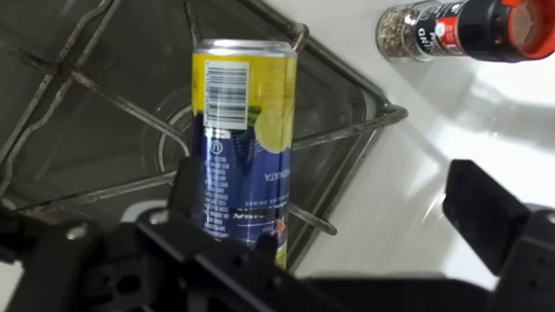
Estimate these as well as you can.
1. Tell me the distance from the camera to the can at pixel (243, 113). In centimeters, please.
22.5
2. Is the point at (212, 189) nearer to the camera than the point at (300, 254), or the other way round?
point at (212, 189)
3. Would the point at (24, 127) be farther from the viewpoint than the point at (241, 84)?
yes
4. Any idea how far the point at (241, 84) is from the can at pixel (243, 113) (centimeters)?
1.5
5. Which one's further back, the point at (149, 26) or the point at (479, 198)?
point at (149, 26)
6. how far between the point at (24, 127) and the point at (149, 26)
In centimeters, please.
10.3
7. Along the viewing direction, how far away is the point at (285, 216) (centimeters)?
25.8
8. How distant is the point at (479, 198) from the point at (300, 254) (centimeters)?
23.4
